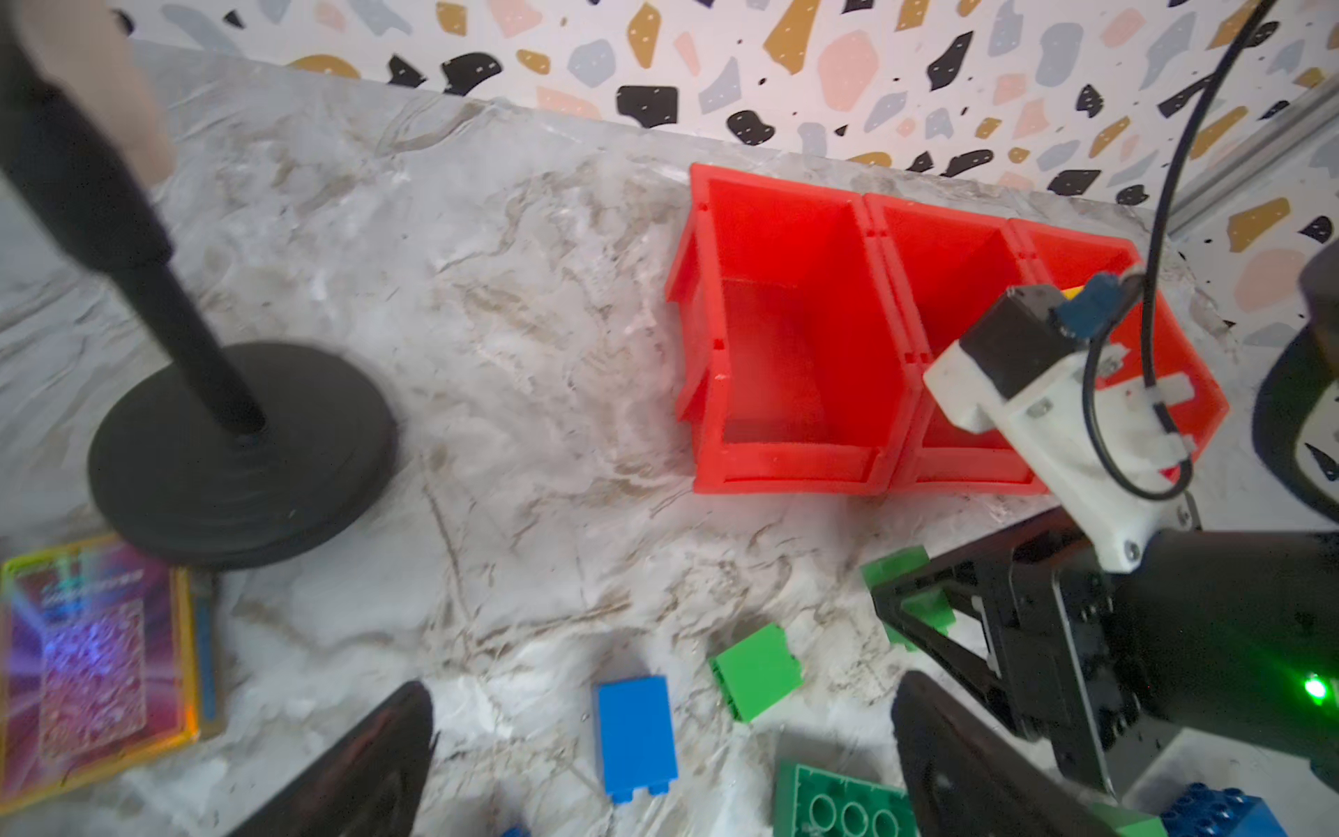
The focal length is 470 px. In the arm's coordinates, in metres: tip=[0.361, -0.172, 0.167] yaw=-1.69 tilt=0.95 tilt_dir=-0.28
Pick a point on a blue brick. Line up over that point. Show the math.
Blue brick: at (1206, 803)
Spot straight below the gripper: (584, 705)
Offset right in the picture ≈ 0.359 m
Offset up in the picture ≈ -0.050 m
Picture right, in the arm's axes = (cos(yaw), sin(yaw)) = (cos(-1.69), sin(-1.69)) = (-0.119, -0.993)
Picture up, in the arm's axes = (-sin(yaw), cos(yaw)) = (0.993, -0.119)
Move = offset right · picture right + offset up · picture up = 0.359 · (-0.119, -0.993) + (-0.050) · (0.993, -0.119) = (-0.092, -0.351) m
Target = tip + move = (0.361, -0.172) + (-0.092, -0.351) = (0.269, -0.523) m
Distance to move = √((-0.092)² + (-0.351)²) = 0.363 m
Lined up to begin with (within 0.02 m)? 0.363 ≥ 0.02, so no
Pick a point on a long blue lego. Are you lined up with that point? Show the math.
Long blue lego: at (634, 725)
Spot straight below the gripper: (584, 705)
Offset right in the picture ≈ 0.020 m
Offset up in the picture ≈ -0.007 m
Picture right, in the arm's axes = (cos(yaw), sin(yaw)) = (cos(-1.69), sin(-1.69)) = (-0.119, -0.993)
Picture up, in the arm's axes = (-sin(yaw), cos(yaw)) = (0.993, -0.119)
Move = offset right · picture right + offset up · picture up = 0.020 · (-0.119, -0.993) + (-0.007) · (0.993, -0.119) = (-0.009, -0.019) m
Target = tip + move = (0.361, -0.172) + (-0.009, -0.019) = (0.352, -0.191) m
Distance to move = √((-0.009)² + (-0.019)²) = 0.021 m
Lined up (within 0.02 m)? 0.021 ≥ 0.02, so no
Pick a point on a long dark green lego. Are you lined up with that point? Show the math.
Long dark green lego: at (825, 803)
Spot straight below the gripper: (584, 705)
Offset right in the picture ≈ 0.113 m
Offset up in the picture ≈ -0.039 m
Picture right, in the arm's axes = (cos(yaw), sin(yaw)) = (cos(-1.69), sin(-1.69)) = (-0.119, -0.993)
Picture up, in the arm's axes = (-sin(yaw), cos(yaw)) = (0.993, -0.119)
Move = offset right · picture right + offset up · picture up = 0.113 · (-0.119, -0.993) + (-0.039) · (0.993, -0.119) = (-0.052, -0.108) m
Target = tip + move = (0.361, -0.172) + (-0.052, -0.108) = (0.309, -0.280) m
Distance to move = √((-0.052)² + (-0.108)²) = 0.120 m
Lined up (within 0.02 m)? 0.120 ≥ 0.02, so no
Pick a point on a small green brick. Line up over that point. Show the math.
Small green brick: at (755, 669)
Spot straight below the gripper: (584, 705)
Offset right in the picture ≈ 0.085 m
Offset up in the picture ≈ 0.014 m
Picture right, in the arm's axes = (cos(yaw), sin(yaw)) = (cos(-1.69), sin(-1.69)) = (-0.119, -0.993)
Picture up, in the arm's axes = (-sin(yaw), cos(yaw)) = (0.993, -0.119)
Move = offset right · picture right + offset up · picture up = 0.085 · (-0.119, -0.993) + 0.014 · (0.993, -0.119) = (0.004, -0.086) m
Target = tip + move = (0.361, -0.172) + (0.004, -0.086) = (0.365, -0.258) m
Distance to move = √(0.004² + (-0.086)²) = 0.086 m
Lined up to begin with (within 0.02 m)? 0.086 ≥ 0.02, so no
